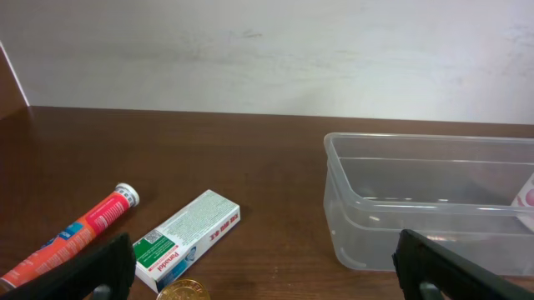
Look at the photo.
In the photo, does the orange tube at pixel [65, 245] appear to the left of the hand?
yes
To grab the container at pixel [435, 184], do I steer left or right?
right
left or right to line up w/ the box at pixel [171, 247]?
left
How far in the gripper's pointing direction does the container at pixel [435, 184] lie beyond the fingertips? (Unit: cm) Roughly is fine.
roughly 24 centimeters
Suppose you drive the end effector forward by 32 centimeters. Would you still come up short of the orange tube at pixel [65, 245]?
no
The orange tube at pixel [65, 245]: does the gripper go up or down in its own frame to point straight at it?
down
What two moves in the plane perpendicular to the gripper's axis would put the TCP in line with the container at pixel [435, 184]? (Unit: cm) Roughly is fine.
right 23 centimeters and down 13 centimeters
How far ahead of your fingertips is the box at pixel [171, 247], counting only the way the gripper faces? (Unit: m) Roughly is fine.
roughly 0.13 meters
